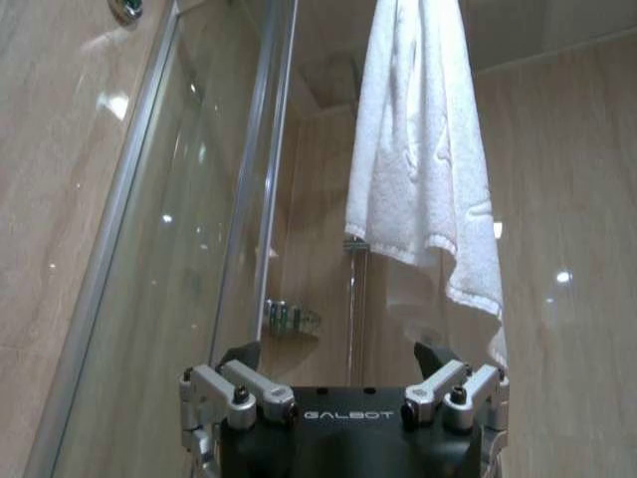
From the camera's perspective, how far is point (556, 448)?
1001 mm

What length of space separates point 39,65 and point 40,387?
0.515 m

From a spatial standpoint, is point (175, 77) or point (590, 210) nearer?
point (175, 77)

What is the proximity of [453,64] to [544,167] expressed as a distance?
2.832 ft

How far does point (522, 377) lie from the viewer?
1097 millimetres

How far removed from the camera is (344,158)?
5.601 ft

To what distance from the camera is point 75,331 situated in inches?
28.18

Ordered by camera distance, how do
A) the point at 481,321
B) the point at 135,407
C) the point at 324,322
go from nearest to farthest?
the point at 481,321
the point at 135,407
the point at 324,322

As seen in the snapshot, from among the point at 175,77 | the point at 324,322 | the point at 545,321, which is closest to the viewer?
the point at 175,77

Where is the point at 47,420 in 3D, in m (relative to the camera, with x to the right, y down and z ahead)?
(-0.560, 0.273, 0.654)

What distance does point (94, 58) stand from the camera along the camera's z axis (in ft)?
2.651

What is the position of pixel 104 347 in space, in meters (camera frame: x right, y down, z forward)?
(-0.478, 0.172, 0.703)

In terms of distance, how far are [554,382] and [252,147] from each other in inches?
43.35

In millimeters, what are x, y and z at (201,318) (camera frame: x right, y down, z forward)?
(-234, 110, 629)

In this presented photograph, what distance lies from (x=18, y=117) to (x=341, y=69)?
1217 mm

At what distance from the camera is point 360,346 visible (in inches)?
54.32

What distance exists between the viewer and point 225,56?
0.939 meters

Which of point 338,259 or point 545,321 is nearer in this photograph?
point 545,321

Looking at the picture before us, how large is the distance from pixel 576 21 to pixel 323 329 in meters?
1.421

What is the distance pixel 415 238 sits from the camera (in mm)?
589

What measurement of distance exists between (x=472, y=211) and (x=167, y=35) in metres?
0.946

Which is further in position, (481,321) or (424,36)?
(424,36)

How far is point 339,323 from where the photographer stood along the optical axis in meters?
1.447
